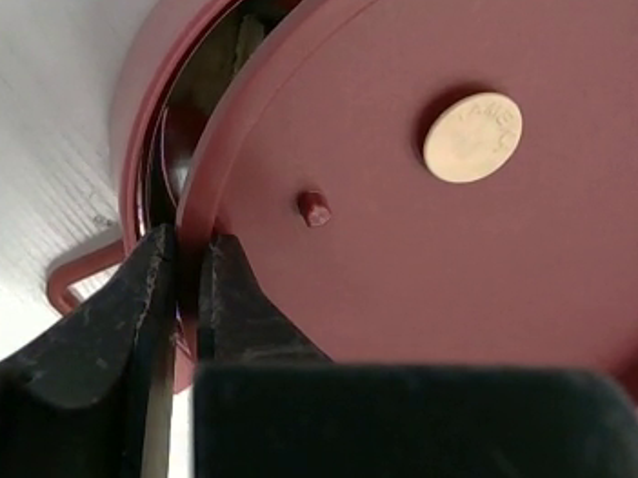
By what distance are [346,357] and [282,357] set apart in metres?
0.086

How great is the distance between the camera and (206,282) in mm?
113

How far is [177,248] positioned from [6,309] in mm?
138

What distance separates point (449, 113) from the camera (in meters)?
0.142

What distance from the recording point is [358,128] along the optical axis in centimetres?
14.0

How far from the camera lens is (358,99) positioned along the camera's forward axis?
0.136m

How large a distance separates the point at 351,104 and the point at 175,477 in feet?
0.314

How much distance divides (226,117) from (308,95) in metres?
0.018

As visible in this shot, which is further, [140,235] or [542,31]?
[140,235]

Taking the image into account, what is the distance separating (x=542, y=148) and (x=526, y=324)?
0.151ft

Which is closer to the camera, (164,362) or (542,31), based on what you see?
(164,362)

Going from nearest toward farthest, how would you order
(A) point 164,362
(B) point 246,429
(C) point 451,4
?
1. (B) point 246,429
2. (A) point 164,362
3. (C) point 451,4

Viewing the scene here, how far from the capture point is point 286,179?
141 millimetres

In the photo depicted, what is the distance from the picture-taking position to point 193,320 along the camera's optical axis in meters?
0.096

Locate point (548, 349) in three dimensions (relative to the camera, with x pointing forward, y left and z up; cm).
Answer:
(18.5, -5.5, -2.6)

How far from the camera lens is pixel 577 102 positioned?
5.92 inches

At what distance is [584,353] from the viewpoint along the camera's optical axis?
0.619 feet

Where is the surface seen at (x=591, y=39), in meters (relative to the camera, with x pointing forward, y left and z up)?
(0.142, -0.052, 0.039)

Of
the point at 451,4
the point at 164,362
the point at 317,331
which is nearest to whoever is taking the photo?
the point at 164,362

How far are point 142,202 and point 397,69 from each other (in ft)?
0.232

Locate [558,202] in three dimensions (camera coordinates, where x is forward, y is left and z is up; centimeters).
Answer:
(16.4, -5.2, 0.8)

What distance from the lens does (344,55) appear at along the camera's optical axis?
13.0 cm

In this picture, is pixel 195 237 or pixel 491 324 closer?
pixel 195 237
